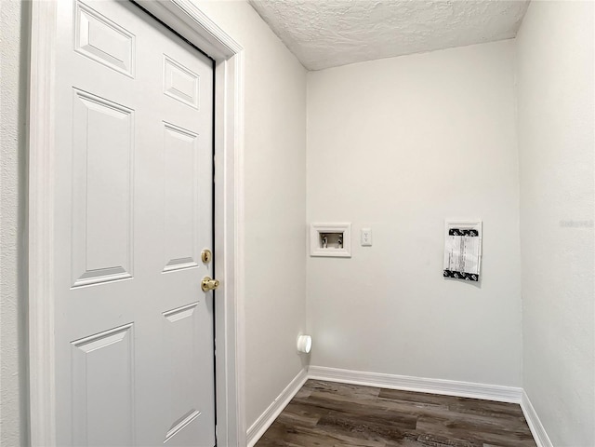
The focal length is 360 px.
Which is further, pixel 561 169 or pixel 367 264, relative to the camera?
pixel 367 264

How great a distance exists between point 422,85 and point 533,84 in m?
0.77

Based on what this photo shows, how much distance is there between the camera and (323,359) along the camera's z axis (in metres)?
2.80

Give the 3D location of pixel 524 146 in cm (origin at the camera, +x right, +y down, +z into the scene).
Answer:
(139, -47, 221)

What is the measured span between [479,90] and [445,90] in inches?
8.4

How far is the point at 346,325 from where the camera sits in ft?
9.02

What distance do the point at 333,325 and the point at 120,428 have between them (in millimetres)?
1754

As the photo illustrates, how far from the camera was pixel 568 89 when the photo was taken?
1.46 meters

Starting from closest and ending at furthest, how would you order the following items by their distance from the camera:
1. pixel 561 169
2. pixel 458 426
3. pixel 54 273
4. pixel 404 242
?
1. pixel 54 273
2. pixel 561 169
3. pixel 458 426
4. pixel 404 242

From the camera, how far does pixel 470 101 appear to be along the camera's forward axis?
249 cm

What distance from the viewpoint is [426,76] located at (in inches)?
102

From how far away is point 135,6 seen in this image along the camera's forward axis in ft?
4.43

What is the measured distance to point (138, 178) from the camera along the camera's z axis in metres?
1.35

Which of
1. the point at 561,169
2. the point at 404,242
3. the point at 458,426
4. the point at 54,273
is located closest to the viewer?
the point at 54,273

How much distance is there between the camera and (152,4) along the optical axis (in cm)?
136

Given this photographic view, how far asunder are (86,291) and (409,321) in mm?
2127

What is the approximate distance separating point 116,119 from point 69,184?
1.00ft

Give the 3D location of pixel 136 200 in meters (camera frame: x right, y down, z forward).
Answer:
(-0.60, -0.08, 1.34)

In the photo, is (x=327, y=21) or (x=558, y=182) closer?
(x=558, y=182)

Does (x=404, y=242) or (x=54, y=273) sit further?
(x=404, y=242)

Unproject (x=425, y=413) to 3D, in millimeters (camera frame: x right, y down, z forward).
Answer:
(788, 1167, 2230)

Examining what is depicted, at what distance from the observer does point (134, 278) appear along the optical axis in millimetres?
1331

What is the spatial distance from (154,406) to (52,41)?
1292 mm
